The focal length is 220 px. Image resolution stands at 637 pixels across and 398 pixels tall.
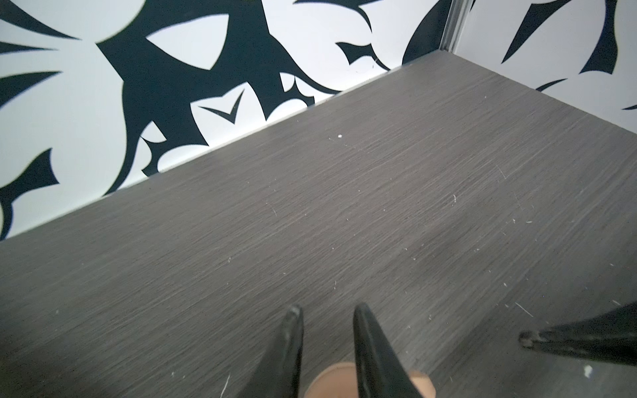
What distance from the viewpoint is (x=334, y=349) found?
0.22m

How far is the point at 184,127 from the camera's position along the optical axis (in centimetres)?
40.2

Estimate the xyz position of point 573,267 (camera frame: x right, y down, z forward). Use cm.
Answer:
(28.1, 8.1, 25.1)

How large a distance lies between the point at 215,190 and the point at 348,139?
24.3cm

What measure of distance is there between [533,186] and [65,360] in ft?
1.99

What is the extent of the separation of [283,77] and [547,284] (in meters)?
0.49

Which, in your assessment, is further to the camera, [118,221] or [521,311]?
[118,221]

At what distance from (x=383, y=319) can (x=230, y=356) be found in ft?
0.53

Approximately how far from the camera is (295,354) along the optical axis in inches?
2.94

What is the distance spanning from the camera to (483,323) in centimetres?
22.6

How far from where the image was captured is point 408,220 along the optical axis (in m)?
0.30

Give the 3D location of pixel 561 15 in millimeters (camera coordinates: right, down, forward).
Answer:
(468, -327, 438)

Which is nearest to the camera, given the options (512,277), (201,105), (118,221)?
(512,277)

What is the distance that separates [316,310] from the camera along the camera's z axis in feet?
0.80

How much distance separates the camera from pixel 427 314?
234 millimetres

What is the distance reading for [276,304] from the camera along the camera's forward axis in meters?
0.25

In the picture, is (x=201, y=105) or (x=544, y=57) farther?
(x=544, y=57)

